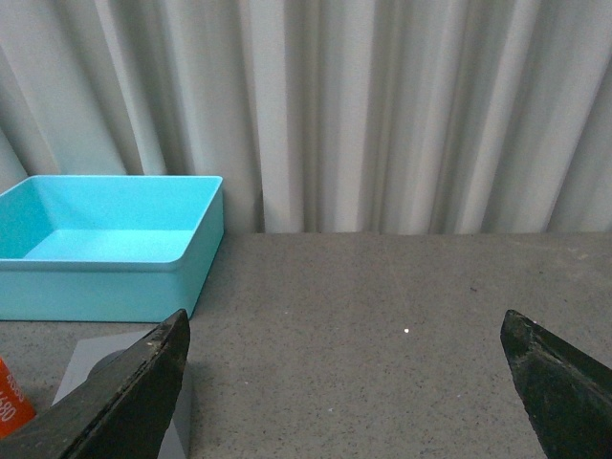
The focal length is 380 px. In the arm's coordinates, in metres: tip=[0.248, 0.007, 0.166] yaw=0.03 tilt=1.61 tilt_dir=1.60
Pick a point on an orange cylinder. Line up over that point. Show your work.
Orange cylinder: pixel (17, 411)
Going straight down, the gripper lands: below the picture
Error right in the picture: about -0.269 m
Error up in the picture: about 0.141 m
Picture right, in the arm's axes = (cos(yaw), sin(yaw)) = (cos(0.03), sin(0.03)) = (1.000, 0.030)
Picture up, in the arm's axes = (-sin(yaw), cos(yaw)) = (-0.030, 1.000)
Move = error right * picture right + error up * picture up = -0.269 * (1.000, 0.030) + 0.141 * (-0.030, 1.000) = (-0.273, 0.133) m
New position = tip + move = (0.248, 0.007) + (-0.273, 0.133) = (-0.025, 0.140) m
Distance to move = sqrt((-0.273)^2 + 0.133^2) = 0.304 m
Lined up already (within 0.02 m)? 0.304 >= 0.02, so no
